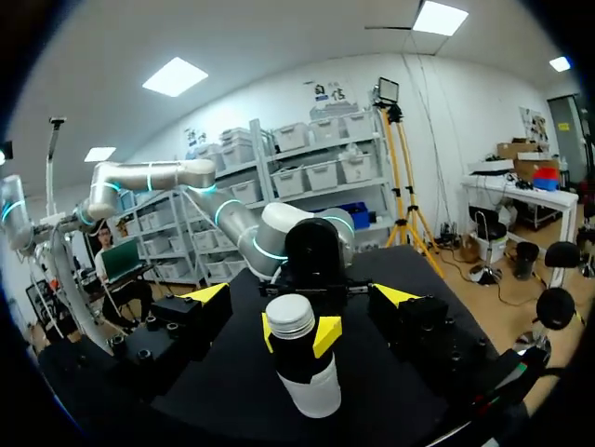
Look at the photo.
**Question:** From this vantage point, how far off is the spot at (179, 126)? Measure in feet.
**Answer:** Maybe 8.0 ft.

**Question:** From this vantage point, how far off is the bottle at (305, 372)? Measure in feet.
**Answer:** Maybe 0.5 ft.

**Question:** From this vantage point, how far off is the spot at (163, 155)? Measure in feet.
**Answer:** Maybe 8.7 ft.

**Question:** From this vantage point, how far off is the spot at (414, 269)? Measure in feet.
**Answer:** Maybe 1.6 ft.

